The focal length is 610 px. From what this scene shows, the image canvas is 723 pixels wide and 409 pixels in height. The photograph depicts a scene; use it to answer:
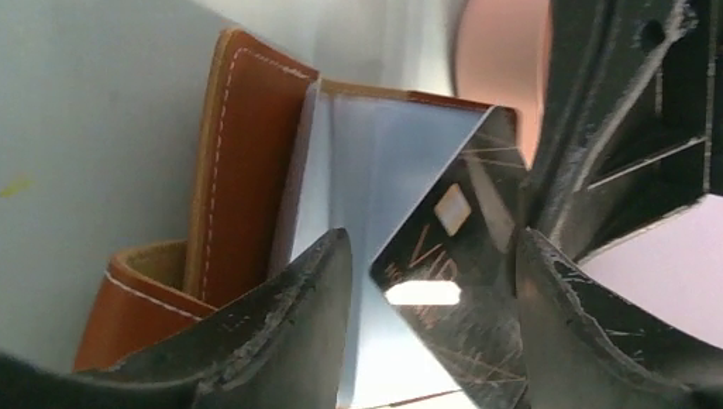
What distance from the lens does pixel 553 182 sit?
165 millimetres

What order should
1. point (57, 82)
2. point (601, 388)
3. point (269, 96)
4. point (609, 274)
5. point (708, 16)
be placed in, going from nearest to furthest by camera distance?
point (601, 388)
point (57, 82)
point (269, 96)
point (708, 16)
point (609, 274)

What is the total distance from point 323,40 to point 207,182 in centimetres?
8.1

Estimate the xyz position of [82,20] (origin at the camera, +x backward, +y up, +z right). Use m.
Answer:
(-0.111, 0.033, -0.049)

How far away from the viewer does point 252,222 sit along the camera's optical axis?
131 millimetres

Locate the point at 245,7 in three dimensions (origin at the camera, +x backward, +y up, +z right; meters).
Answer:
(-0.150, 0.048, -0.028)

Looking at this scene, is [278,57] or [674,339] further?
[278,57]

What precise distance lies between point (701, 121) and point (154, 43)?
0.161 m

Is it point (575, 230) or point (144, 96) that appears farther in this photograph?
point (575, 230)

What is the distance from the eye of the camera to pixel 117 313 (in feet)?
0.359

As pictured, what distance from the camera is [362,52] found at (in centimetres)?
20.4

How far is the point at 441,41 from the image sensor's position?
270 millimetres

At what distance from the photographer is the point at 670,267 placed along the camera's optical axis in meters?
0.706

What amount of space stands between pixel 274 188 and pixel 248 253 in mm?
16

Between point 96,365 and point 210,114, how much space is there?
0.048m

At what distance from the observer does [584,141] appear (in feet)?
0.541

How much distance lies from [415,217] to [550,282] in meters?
0.053

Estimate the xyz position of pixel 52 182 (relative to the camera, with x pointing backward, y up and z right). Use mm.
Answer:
(-110, 4, -52)

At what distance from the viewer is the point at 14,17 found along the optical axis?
10.1 centimetres

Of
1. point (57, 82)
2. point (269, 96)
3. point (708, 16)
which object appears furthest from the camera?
point (708, 16)

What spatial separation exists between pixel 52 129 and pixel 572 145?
0.126 meters

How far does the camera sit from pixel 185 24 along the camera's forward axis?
0.437 ft

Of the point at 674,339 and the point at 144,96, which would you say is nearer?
the point at 674,339
